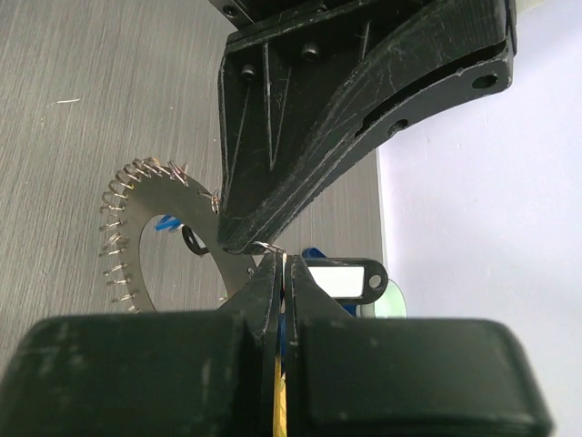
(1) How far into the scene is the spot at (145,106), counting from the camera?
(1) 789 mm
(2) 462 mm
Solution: 2
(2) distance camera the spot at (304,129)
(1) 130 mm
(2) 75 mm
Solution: 1
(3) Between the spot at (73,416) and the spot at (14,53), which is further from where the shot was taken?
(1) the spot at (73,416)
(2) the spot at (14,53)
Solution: 2
